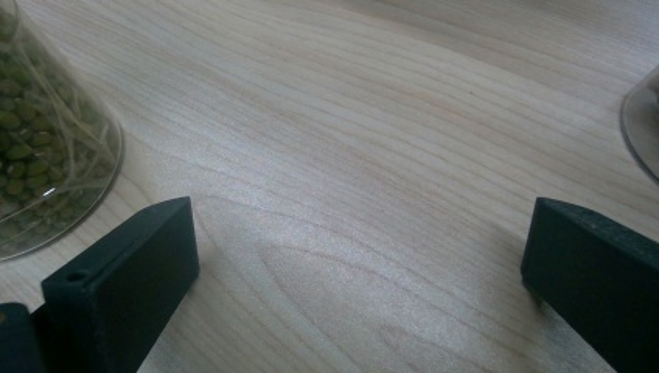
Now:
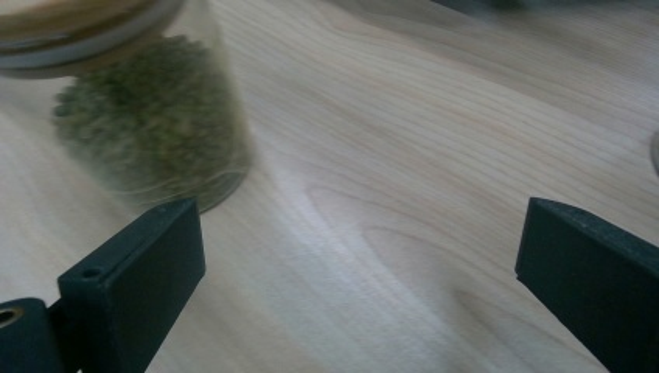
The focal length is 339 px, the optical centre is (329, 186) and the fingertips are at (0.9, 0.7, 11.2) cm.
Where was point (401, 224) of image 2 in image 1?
[312, 239]
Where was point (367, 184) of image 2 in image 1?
[270, 188]
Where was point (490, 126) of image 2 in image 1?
[430, 101]
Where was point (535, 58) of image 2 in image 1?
[484, 12]
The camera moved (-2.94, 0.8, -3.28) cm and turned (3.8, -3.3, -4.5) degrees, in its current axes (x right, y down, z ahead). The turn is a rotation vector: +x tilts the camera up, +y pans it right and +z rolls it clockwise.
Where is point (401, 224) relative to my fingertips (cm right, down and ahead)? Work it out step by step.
In image 1: (312, 239)
Lens distortion: small
Without the rotation = (312, 239) rotated by (-3.8, 3.3, 4.5) degrees = (326, 261)
Shift in x = 326 − 401 = -75 px
Pixels from centre = 326 − 329 = -3 px
Depth = (focal length × move right − pixels from centre × move ahead) / shift = (339 × (-2.94) − (-3) × (-3.28)) / (-75) = (-996.66 − 9.84) / (-75) = -1006.5 / (-75) = 13.4 cm
Right of the camera = (x − centre x) × depth / focal length = (401 − 329) × 13.4 / 339 = 2.8 cm
Down from the camera = (y − centre y) × depth / focal length = (224 − 186) × 13.4 / 339 = 1.5 cm
From the fingertips = (right, down, depth) − fingertips = (2.8, 1.5, 13.4) − (0.9, 0.7, 11.2) = (1.9, 0.8, 2.2) cm
Would closing now pinch that exact spot? no
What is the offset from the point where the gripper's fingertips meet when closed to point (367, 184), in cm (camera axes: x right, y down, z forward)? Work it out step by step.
In image 1: (270, 188)
Lens distortion: small
Without the rotation = (270, 188) rotated by (-3.8, 3.3, 4.5) degrees = (289, 207)
Shift in x = 289 − 367 = -78 px
Pixels from centre = 289 − 329 = -40 px
Depth = (focal length × move right − pixels from centre × move ahead) / shift = (339 × (-2.94) − (-40) × (-3.28)) / (-78) = (-996.66 − 131.2) / (-78) = -1127.86 / (-78) = 14.5 cm
Right of the camera = (x − centre x) × depth / focal length = (367 − 329) × 14.5 / 339 = 1.6 cm
Down from the camera = (y − centre y) × depth / focal length = (184 − 186) × 14.5 / 339 = -0.1 cm
From the fingertips = (right, down, depth) − fingertips = (1.6, -0.1, 14.5) − (0.9, 0.7, 11.2) = (0.7, -0.8, 3.3) cm
Would closing now pinch that exact spot? no
